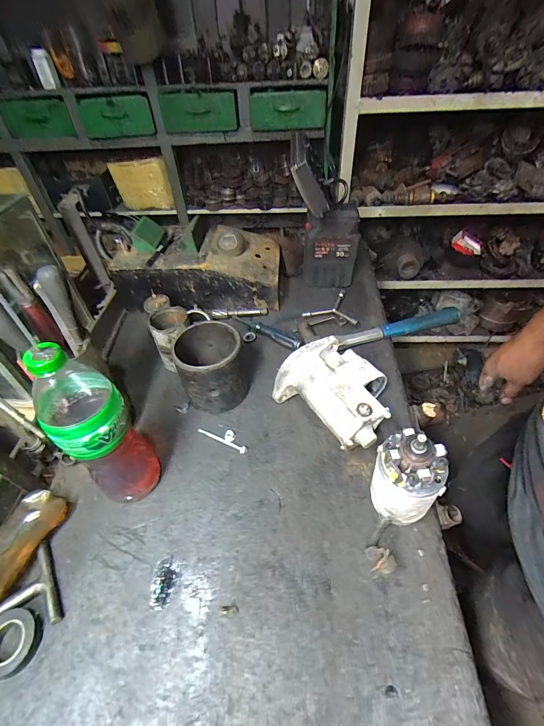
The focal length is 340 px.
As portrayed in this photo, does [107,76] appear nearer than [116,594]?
No

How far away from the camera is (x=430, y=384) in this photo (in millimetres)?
1569

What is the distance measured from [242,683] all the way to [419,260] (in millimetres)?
1460

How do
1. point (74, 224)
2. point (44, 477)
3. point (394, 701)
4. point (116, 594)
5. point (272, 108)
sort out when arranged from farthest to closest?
point (272, 108)
point (74, 224)
point (44, 477)
point (116, 594)
point (394, 701)

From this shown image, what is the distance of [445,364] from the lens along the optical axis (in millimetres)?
1670

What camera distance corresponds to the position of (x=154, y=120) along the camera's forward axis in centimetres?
127.7

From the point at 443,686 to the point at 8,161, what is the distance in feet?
6.545

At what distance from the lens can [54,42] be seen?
3.845 ft

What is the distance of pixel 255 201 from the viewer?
4.854 feet

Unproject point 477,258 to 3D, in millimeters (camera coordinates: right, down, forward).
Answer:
(883, -448, 1445)

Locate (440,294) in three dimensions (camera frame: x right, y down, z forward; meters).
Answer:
(0.808, -0.327, 1.618)

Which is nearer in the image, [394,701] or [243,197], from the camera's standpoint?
[394,701]

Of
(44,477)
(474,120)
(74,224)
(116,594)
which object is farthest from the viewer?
(474,120)

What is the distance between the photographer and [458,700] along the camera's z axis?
1.110ft

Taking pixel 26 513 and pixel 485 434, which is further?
pixel 485 434

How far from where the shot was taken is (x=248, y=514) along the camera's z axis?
0.460 meters

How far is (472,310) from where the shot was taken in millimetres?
1663

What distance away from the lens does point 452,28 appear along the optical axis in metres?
0.950

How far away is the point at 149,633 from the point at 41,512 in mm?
198

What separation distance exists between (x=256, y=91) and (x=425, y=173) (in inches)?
26.29

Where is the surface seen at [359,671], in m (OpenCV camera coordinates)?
(0.093, 0.329, 0.359)

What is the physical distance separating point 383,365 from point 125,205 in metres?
1.528

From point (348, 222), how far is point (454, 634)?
0.667 m
